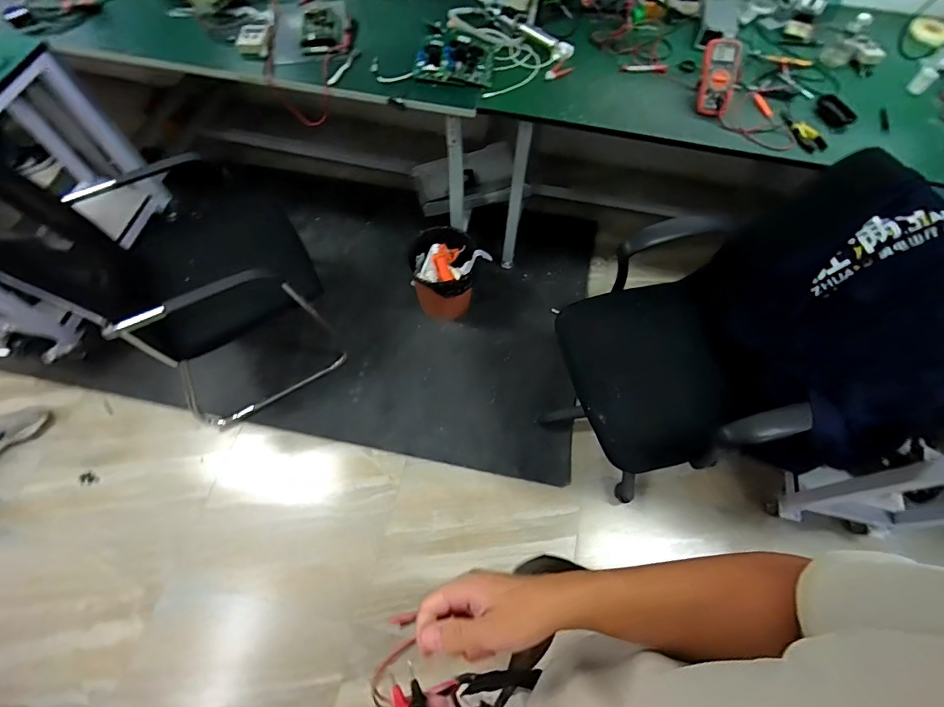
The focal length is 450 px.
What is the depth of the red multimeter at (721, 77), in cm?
115.7
